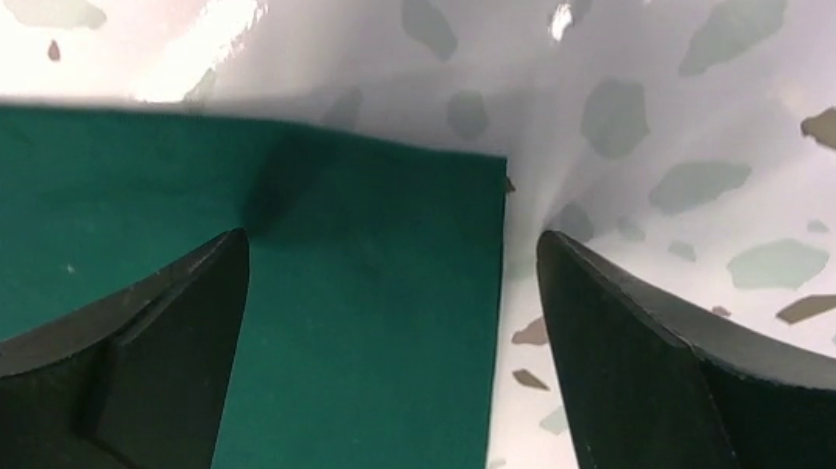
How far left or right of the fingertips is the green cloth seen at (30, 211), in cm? left by 9.7 centimeters
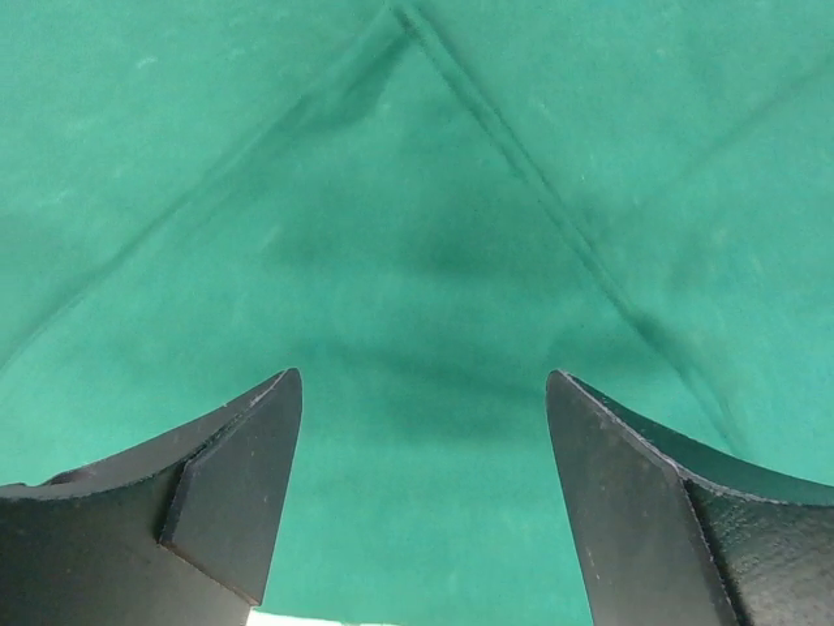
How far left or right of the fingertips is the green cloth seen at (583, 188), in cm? right by 5.6 centimeters
